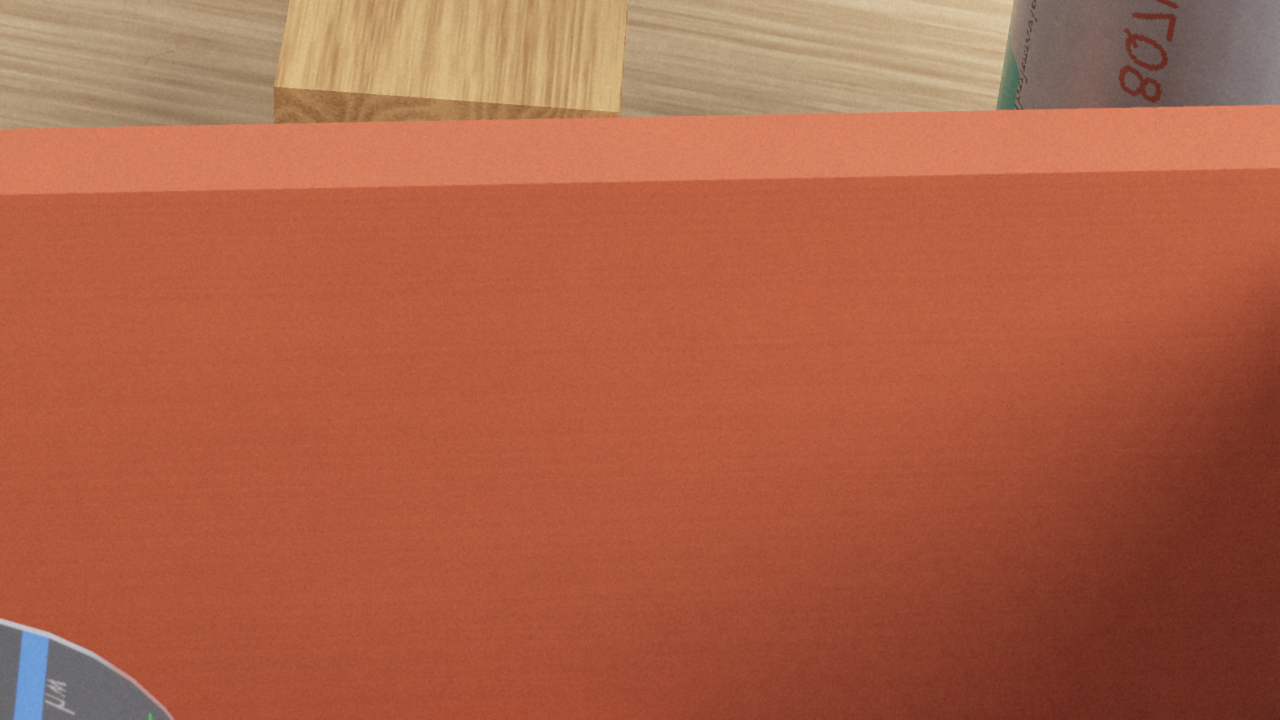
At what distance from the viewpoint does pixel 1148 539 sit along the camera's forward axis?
52.9 centimetres

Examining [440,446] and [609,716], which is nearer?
[440,446]

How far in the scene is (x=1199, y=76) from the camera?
1.774 ft

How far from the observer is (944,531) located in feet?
1.716

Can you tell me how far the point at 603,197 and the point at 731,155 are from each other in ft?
0.060

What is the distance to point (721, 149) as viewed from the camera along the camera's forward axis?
476mm

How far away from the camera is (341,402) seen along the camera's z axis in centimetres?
49.3

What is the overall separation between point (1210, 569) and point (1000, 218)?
0.082m

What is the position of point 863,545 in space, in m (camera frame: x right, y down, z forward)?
(0.033, 0.027, 0.523)

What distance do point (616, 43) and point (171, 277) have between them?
13.9 centimetres

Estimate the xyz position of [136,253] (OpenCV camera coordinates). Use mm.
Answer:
(-66, -14, 470)

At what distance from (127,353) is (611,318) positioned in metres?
0.066

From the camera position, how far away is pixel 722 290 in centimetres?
48.5

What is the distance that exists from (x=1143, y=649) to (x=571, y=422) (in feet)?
0.342

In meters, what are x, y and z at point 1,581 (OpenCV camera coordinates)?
(-0.091, 0.032, 0.511)

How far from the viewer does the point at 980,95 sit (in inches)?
26.72

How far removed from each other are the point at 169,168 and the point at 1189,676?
0.605 ft

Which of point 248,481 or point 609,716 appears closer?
point 248,481

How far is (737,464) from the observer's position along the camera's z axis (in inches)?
20.04

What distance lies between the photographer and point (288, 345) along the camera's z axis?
1.589 feet
